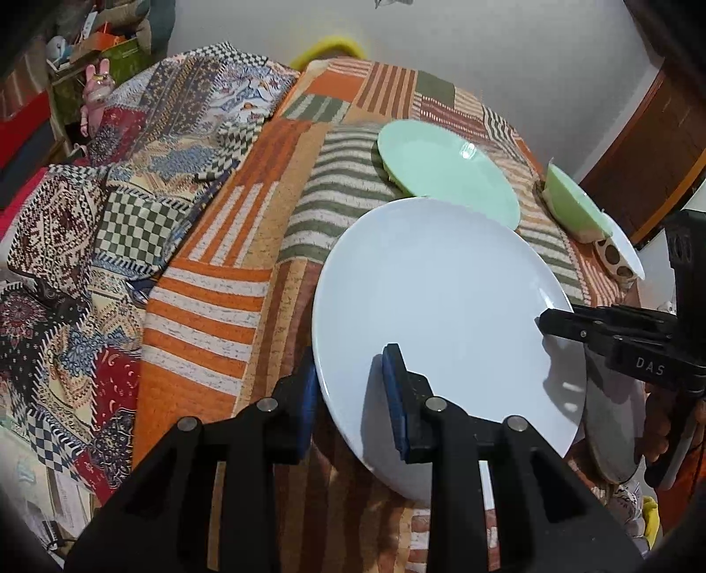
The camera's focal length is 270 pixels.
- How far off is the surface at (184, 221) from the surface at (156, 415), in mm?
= 234
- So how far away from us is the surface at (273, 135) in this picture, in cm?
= 31.4
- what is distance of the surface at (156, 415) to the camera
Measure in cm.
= 11.9
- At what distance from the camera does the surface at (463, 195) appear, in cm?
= 26.8
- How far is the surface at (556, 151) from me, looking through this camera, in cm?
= 146.7
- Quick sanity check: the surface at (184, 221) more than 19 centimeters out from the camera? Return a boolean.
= true
